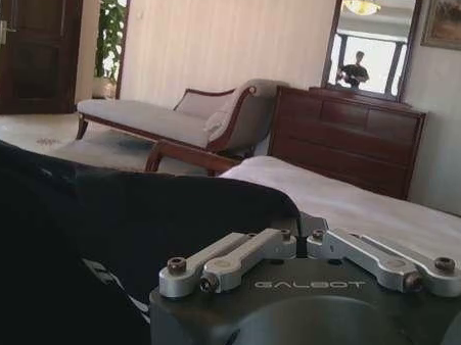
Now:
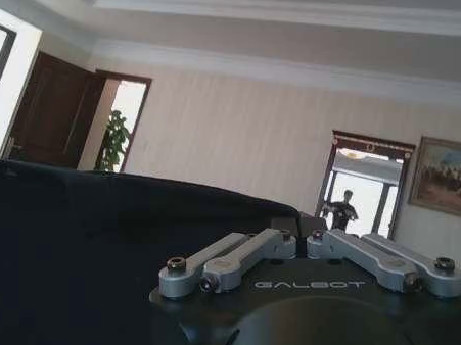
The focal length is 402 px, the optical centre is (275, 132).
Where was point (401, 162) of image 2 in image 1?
[413, 0]
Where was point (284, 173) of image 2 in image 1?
[289, 27]
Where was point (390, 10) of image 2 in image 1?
out of view
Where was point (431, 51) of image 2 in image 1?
out of view
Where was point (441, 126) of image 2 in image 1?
out of view
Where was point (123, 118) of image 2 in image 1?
out of view
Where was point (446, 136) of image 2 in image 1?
out of view
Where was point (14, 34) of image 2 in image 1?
out of view
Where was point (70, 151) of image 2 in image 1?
[67, 32]
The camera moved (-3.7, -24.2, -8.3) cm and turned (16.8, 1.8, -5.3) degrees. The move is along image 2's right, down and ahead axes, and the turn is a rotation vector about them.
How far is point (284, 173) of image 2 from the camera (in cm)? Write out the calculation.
Same point in image 1: (289, 27)
Lens distortion: small
With the camera's turn undone = (289, 27) rotated by (-16.8, -1.8, 5.3) degrees = (280, 148)
Disparity in y = 148 - 173 = -25 px
Pixels from centre = 148 - 132 = 16 px
Depth = (focal length * move down - pixels from centre * move ahead) / disparity = (402 * (-24.2) - 16 * (-8.3)) / (-25) = (-9728.4 - (-132.8)) / (-25) = -9595.6 / (-25) = 383.8 cm
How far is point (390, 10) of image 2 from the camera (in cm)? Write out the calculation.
Same point in image 1: out of view, so can't triangulate
Estimated depth ~ 272.1 cm
